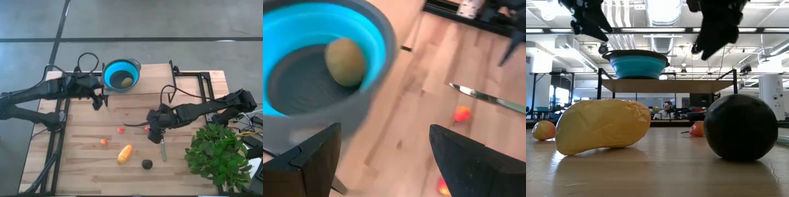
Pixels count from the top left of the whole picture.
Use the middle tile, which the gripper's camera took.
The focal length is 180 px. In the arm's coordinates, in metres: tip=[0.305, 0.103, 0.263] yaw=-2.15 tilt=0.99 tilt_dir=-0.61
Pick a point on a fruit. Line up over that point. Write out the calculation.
Fruit: at (345, 61)
Where the gripper would land: (370, 196)
Error right in the picture ≈ -0.039 m
Error up in the picture ≈ 0.119 m
Picture right, in the arm's axes = (cos(yaw), sin(yaw)) = (cos(-2.15), sin(-2.15)) = (-0.547, -0.837)
Picture up, in the arm's axes = (-sin(yaw), cos(yaw)) = (0.837, -0.547)
Move = error right × picture right + error up × picture up = -0.039 × (-0.547, -0.837) + 0.119 × (0.837, -0.547) = (0.121, -0.032) m
Goal = tip + move = (0.305, 0.103) + (0.121, -0.032) = (0.426, 0.071) m
Length of the move = √(0.121² + (-0.032)²) = 0.125 m
Already lined up (within 0.02 m)? 0.125 ≥ 0.02, so no
